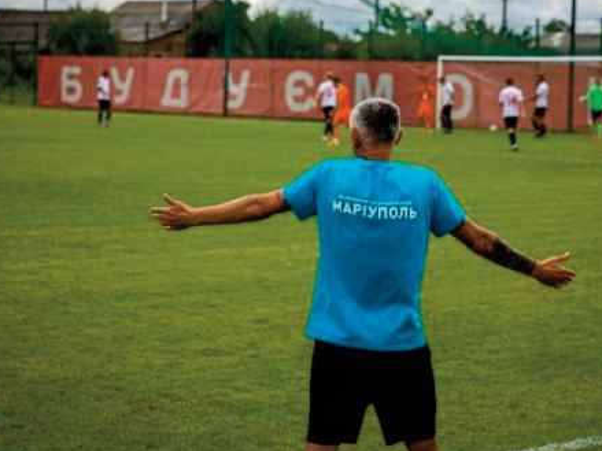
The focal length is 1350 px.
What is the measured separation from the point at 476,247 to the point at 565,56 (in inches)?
1729

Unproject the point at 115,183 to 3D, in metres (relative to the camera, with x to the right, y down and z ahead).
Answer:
(-2.90, -0.67, 21.29)

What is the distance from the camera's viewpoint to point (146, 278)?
1176 cm

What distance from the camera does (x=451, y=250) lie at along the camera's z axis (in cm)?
1428

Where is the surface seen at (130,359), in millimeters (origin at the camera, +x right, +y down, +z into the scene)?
(-1062, 840, 8487)

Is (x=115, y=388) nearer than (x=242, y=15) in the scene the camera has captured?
Yes

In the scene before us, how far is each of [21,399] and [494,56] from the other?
142 ft

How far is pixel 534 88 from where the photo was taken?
1835 inches

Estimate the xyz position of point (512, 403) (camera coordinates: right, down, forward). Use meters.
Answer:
(1.17, 0.99, 7.50)

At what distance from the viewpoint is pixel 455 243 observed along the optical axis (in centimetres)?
1490

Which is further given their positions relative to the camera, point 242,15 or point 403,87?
point 242,15

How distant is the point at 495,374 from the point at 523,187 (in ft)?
46.5

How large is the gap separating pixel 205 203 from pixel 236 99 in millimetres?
38851

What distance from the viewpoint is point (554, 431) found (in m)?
6.96

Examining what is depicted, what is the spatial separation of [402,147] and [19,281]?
73.5 ft

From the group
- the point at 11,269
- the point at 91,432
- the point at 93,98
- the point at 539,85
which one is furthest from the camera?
the point at 93,98

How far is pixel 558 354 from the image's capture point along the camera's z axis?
8.89 m

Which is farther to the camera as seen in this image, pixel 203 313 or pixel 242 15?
pixel 242 15

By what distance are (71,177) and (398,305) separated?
1776 centimetres

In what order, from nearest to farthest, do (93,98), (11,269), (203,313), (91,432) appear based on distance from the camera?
1. (91,432)
2. (203,313)
3. (11,269)
4. (93,98)

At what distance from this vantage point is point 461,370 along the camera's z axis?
27.3 feet

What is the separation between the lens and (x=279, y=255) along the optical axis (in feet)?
44.5

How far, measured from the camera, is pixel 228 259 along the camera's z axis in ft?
43.2
